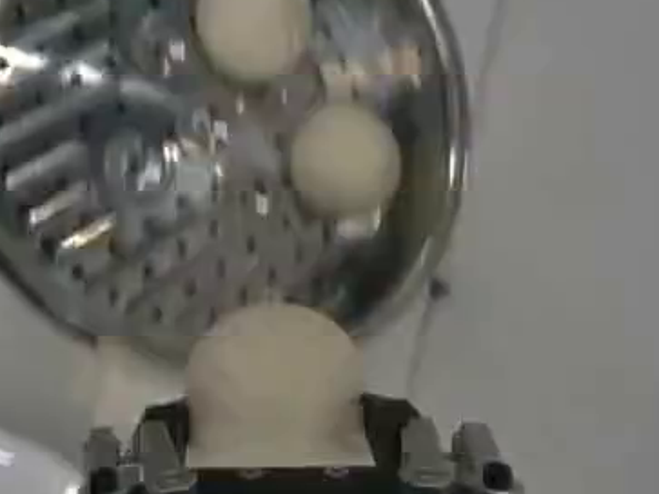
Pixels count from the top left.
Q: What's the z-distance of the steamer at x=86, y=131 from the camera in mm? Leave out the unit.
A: 327
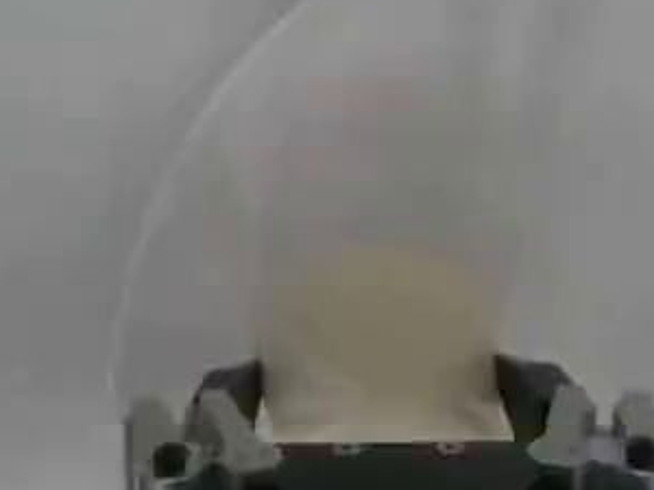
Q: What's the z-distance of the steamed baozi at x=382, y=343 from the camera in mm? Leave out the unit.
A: 224
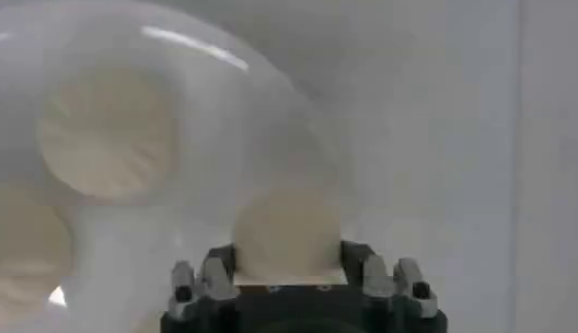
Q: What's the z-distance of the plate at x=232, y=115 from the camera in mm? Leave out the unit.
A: 239
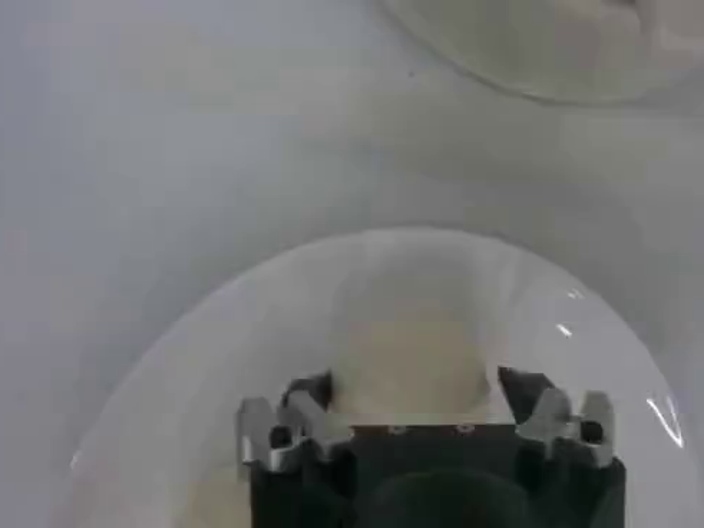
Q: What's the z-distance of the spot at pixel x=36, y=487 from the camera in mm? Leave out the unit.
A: 214
